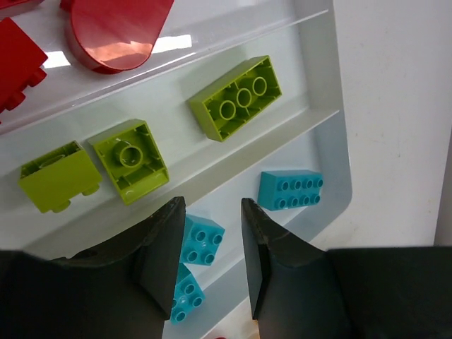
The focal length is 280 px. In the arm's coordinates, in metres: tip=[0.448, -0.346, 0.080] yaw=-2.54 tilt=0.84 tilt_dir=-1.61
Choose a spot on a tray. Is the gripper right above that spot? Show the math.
Tray: at (300, 132)
Spot straight below the gripper: (173, 179)
Error right in the picture ≈ 0.102 m
Error up in the picture ≈ 0.029 m
Picture right, in the arm's axes = (cos(yaw), sin(yaw)) = (cos(-2.54), sin(-2.54)) = (-0.824, -0.566)
Picture up, in the arm's axes = (-sin(yaw), cos(yaw)) = (0.566, -0.824)
Move = error right · picture right + error up · picture up = 0.102 · (-0.824, -0.566) + 0.029 · (0.566, -0.824) = (-0.068, -0.082) m
Goal = tip + move = (0.448, -0.346) + (-0.068, -0.082) = (0.380, -0.428) m
Distance to move = √((-0.068)² + (-0.082)²) = 0.107 m
Lined up (within 0.02 m)? 0.107 ≥ 0.02, so no
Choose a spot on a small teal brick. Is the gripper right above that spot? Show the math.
Small teal brick: at (284, 190)
Spot straight below the gripper: (173, 179)
Error right in the picture ≈ 0.092 m
Error up in the picture ≈ -0.020 m
Picture right, in the arm's axes = (cos(yaw), sin(yaw)) = (cos(-2.54), sin(-2.54)) = (-0.824, -0.566)
Picture up, in the arm's axes = (-sin(yaw), cos(yaw)) = (0.566, -0.824)
Move = error right · picture right + error up · picture up = 0.092 · (-0.824, -0.566) + (-0.020) · (0.566, -0.824) = (-0.087, -0.036) m
Goal = tip + move = (0.448, -0.346) + (-0.087, -0.036) = (0.361, -0.382) m
Distance to move = √((-0.087)² + (-0.036)²) = 0.094 m
Lined up (within 0.02 m)? 0.094 ≥ 0.02, so no
